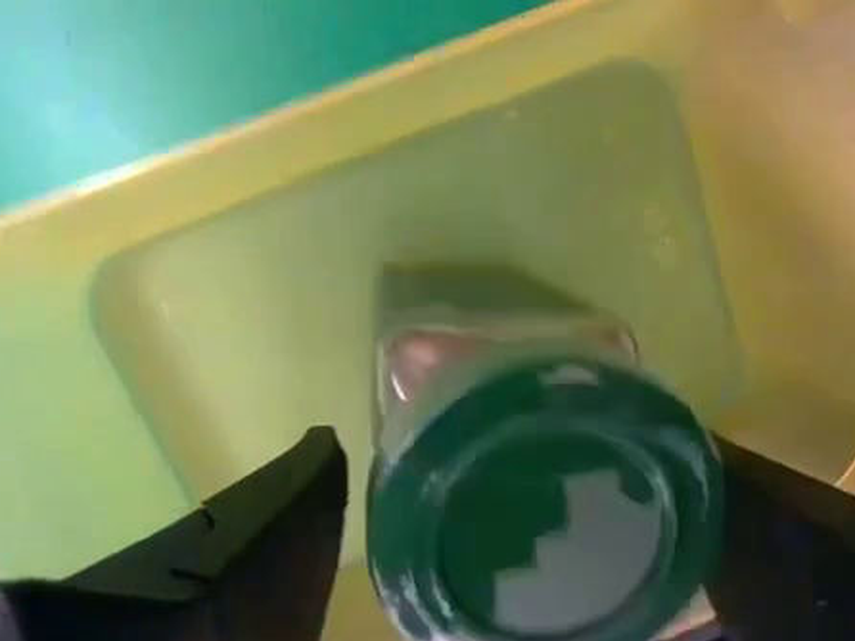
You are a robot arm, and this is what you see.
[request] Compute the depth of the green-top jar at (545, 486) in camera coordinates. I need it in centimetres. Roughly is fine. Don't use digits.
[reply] Eight centimetres.
